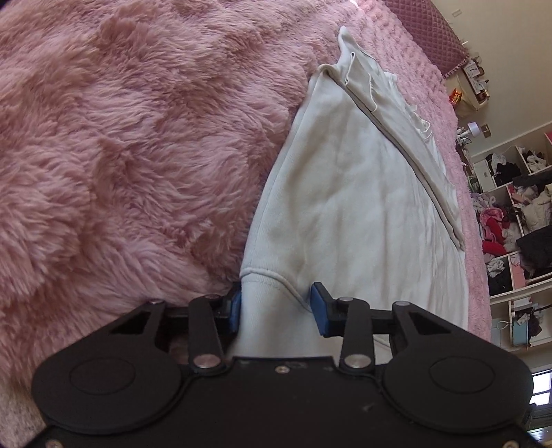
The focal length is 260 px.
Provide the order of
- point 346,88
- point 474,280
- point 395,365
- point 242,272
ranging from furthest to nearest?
point 474,280, point 346,88, point 242,272, point 395,365

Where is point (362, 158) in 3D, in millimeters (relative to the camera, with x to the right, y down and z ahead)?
(84, -71, 254)

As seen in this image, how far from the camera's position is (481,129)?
195.8 cm

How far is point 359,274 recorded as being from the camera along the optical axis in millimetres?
187

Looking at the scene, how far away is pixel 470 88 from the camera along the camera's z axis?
1534 millimetres

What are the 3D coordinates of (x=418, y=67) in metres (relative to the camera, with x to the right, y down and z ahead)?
(0.861, -1.002, 1.232)

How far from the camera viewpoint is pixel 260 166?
169 mm

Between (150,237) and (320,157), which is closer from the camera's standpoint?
(150,237)

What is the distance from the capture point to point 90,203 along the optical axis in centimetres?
9.2

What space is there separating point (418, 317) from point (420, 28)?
2164mm

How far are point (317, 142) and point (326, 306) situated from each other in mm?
146

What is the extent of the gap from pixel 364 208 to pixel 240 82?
151 mm

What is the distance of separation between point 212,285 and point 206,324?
0.05 metres

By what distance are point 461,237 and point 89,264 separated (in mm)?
605

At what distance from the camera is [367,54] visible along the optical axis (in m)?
0.46

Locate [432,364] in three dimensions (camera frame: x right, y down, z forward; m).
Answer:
(0.040, 0.037, 0.053)

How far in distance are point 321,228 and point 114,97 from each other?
156 mm

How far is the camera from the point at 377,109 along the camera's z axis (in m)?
0.32

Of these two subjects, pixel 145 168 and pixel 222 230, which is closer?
pixel 145 168

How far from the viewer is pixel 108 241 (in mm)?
95

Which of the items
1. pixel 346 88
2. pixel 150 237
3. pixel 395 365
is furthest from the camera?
pixel 346 88

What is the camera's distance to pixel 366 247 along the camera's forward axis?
0.20 m

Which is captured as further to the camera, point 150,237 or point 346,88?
point 346,88
